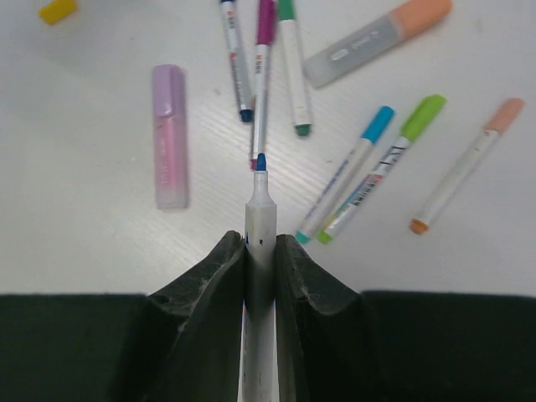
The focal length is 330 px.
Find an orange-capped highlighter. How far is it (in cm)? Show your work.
Position in the image: (414, 16)
Edges: (370, 23), (385, 50)
Size in pixels = √((385 - 370)² + (50 - 23)²) = 31 px
True size ≈ 2.3 cm
Depth = focal length · true size / size in pixels = 330 · 2.3 / 31 = 24.5 cm
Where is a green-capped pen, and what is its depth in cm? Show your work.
Position in the image: (430, 106)
Edges: (322, 242), (439, 96)
Size in pixels = √((439 - 322)² + (242 - 96)²) = 187 px
True size ≈ 14.0 cm
Depth = focal length · true size / size in pixels = 330 · 14.0 / 187 = 24.7 cm
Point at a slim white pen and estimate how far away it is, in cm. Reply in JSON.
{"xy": [261, 208], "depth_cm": 13.3}
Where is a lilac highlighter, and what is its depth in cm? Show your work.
Position in the image: (172, 192)
Edges: (168, 64), (172, 207)
Size in pixels = √((172 - 168)² + (207 - 64)²) = 143 px
True size ≈ 11.3 cm
Depth = focal length · true size / size in pixels = 330 · 11.3 / 143 = 26.1 cm
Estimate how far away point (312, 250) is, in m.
0.254
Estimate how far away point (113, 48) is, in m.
0.280
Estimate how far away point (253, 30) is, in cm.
26.9
